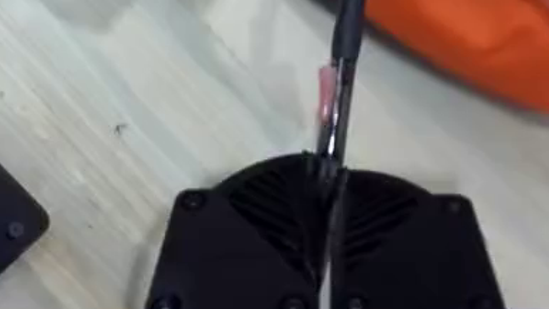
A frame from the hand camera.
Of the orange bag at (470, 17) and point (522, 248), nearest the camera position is the orange bag at (470, 17).
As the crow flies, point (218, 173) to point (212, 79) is 60 mm.
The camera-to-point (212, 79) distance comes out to 333 mm.
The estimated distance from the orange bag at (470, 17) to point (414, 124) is 84 mm.
